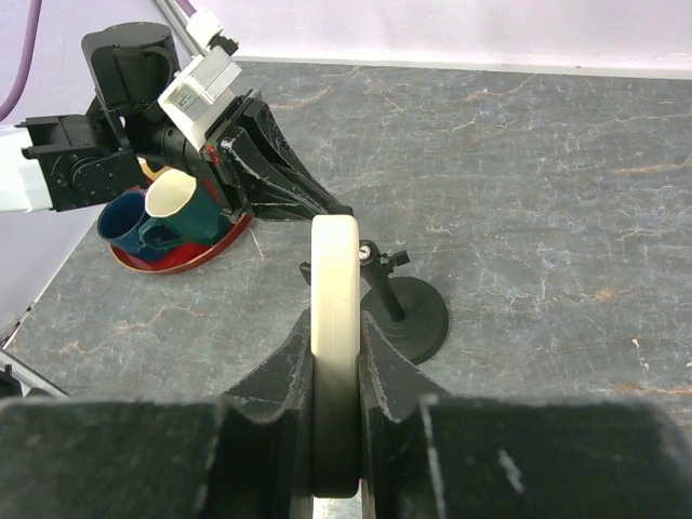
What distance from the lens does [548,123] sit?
1.910 feet

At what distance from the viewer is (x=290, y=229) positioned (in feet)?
2.08

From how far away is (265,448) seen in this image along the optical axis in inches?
1.86

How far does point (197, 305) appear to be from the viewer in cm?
62.3

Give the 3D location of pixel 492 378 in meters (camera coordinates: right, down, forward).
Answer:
(0.159, 0.127, 0.452)

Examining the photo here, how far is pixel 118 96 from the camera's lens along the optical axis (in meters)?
0.34

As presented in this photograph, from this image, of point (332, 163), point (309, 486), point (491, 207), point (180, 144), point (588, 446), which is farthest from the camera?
point (332, 163)

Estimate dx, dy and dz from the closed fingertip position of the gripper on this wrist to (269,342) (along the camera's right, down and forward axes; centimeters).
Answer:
(-9.6, 8.7, 40.7)

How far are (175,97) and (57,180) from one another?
0.421 feet

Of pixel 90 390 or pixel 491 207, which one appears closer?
pixel 491 207

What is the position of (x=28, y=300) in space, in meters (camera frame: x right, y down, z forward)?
(-0.593, 0.074, 0.786)

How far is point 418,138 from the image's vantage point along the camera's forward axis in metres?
0.64

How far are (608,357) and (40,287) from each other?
0.93m

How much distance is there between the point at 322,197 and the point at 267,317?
250 mm

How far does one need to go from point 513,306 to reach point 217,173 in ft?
1.14

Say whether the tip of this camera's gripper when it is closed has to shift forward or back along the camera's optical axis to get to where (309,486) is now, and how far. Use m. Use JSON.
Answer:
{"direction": "back", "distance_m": 0.056}

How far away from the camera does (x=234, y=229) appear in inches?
25.32

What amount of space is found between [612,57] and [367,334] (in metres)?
0.68

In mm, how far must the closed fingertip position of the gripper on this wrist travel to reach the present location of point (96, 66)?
302

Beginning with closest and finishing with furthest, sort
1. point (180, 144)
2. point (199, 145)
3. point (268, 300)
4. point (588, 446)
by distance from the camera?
point (588, 446), point (199, 145), point (180, 144), point (268, 300)

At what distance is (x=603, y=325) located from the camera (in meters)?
0.44

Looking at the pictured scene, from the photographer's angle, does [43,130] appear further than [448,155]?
No

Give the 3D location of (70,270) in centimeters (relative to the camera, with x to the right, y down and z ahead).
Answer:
(-48.8, 1.8, 74.8)

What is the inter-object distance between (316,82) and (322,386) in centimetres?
77.4

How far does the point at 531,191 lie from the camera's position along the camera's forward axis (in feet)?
1.77

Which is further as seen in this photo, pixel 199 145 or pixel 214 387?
pixel 214 387

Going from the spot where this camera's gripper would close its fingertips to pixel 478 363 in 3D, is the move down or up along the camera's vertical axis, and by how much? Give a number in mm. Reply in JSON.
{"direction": "down", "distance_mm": 93}
